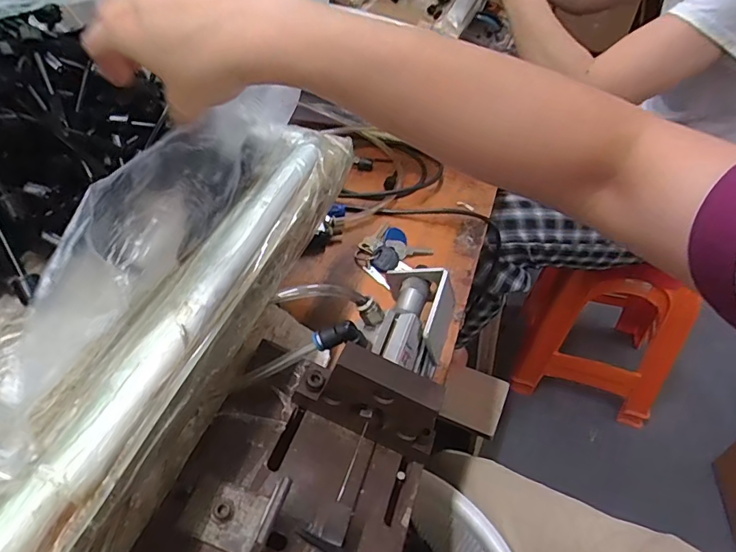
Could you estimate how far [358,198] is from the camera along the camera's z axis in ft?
2.004

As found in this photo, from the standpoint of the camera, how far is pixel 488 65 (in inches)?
10.13

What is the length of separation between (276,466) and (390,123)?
224mm

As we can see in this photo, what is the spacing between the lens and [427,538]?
57.1cm

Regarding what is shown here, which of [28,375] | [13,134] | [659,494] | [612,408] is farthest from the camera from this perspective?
[612,408]

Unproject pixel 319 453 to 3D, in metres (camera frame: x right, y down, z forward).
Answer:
(-0.033, 0.121, 0.325)

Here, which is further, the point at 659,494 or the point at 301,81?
the point at 659,494

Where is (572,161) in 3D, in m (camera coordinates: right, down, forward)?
(0.111, -0.062, 0.266)

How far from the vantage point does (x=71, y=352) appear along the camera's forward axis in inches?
10.23

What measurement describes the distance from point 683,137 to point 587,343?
1314 mm

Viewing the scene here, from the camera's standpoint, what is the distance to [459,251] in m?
0.557

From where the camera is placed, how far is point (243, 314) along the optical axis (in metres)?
0.289

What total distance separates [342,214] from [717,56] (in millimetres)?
518

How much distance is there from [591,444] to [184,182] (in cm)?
116.4

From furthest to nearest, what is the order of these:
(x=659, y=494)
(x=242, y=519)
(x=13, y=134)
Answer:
(x=659, y=494) > (x=13, y=134) > (x=242, y=519)

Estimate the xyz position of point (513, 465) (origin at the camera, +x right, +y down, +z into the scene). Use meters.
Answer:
(0.344, 0.449, 1.130)

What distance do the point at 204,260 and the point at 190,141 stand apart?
87 mm

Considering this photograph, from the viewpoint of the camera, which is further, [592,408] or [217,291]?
[592,408]

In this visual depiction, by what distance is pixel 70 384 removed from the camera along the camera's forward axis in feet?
0.810

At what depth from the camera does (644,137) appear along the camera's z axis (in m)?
0.253

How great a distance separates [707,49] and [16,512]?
2.641 ft

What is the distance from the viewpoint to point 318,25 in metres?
0.240
